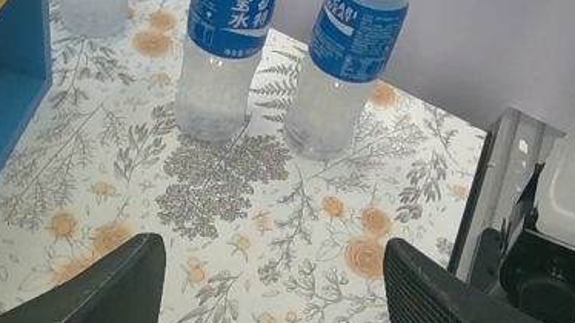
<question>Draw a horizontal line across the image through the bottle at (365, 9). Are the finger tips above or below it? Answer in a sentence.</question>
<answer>In the image, the finger tips are below the bottle at (365, 9).</answer>
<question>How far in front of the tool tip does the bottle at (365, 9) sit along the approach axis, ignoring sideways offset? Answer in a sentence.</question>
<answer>The gripper's remaining advance to be level with the bottle at (365, 9) is 292 mm.</answer>
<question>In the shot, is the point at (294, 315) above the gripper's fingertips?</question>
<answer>No.</answer>
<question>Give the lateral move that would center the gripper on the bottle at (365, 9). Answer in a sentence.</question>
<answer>The left-right offset of the bottle at (365, 9) with respect to the end effector is 65 mm to the right.</answer>
